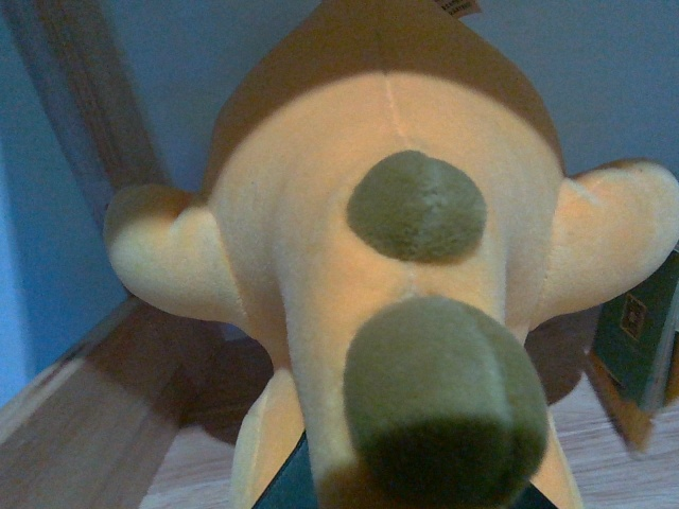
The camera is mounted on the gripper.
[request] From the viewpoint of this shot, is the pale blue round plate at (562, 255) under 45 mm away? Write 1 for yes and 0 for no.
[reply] I can't tell, because I don't see any pale blue round plate.
[request] What's the depth to the orange-yellow plush animal at (370, 286)?
[reply] 61 mm
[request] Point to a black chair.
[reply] I can't answer that: there isn't a black chair in the photo.
